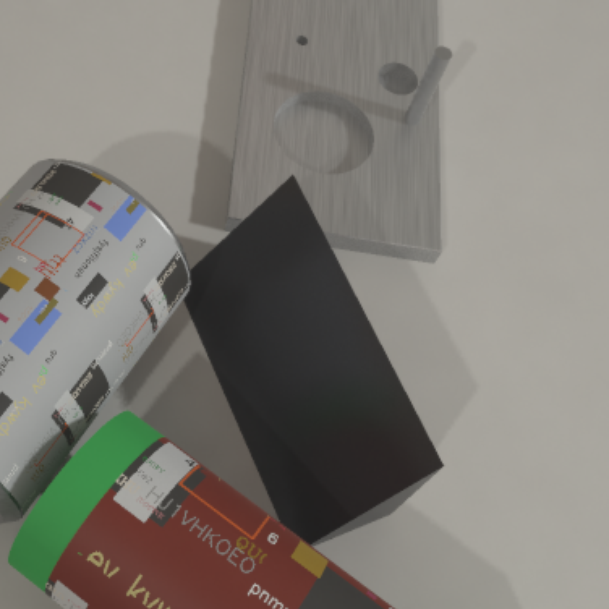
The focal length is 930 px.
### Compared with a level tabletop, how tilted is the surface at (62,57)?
~0°

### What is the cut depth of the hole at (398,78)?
~9 mm

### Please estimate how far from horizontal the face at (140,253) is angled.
~38°

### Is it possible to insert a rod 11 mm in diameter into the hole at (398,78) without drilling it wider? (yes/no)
Yes

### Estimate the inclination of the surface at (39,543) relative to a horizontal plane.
~50°

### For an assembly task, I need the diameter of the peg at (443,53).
~8 mm

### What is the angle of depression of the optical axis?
~60°

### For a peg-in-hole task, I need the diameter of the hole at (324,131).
~47 mm

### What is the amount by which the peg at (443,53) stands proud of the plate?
~44 mm

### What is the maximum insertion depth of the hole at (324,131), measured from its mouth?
~7 mm

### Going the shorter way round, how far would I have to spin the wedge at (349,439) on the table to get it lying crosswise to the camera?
~65°

